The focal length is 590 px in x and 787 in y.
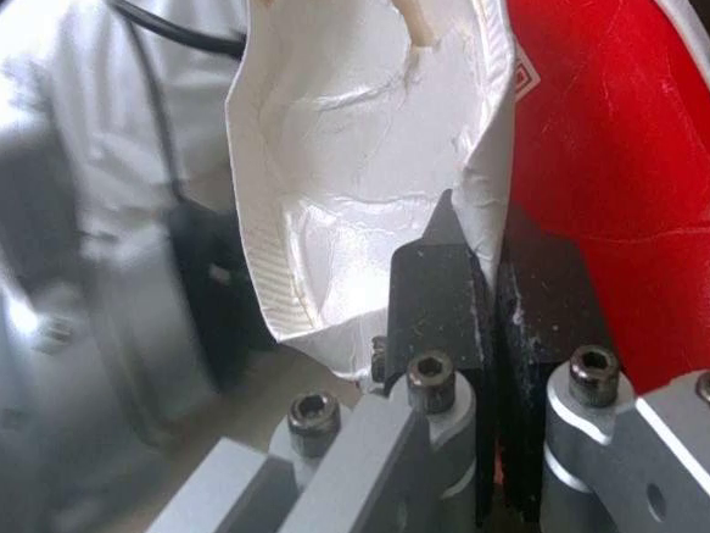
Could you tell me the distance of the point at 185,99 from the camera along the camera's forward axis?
706 millimetres

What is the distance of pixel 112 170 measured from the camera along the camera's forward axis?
72.2 cm

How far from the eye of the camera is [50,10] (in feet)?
2.21

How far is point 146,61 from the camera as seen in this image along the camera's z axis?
2.236 feet

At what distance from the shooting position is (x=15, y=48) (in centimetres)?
67.6

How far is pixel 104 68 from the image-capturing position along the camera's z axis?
0.68 m
